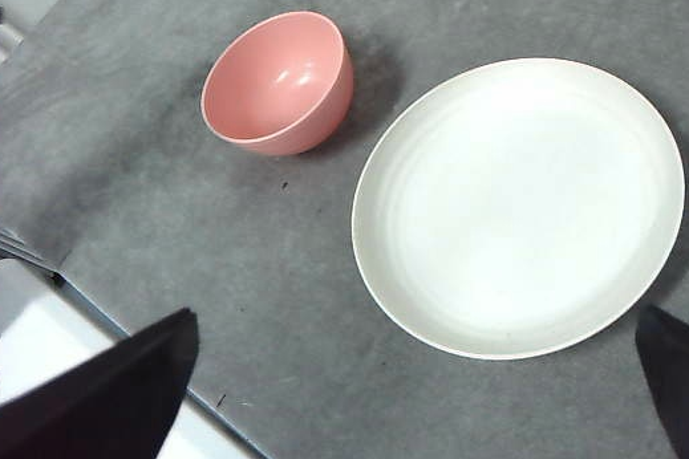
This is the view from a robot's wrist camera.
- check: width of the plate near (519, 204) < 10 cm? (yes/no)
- no
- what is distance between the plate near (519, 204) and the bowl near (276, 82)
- 240 mm
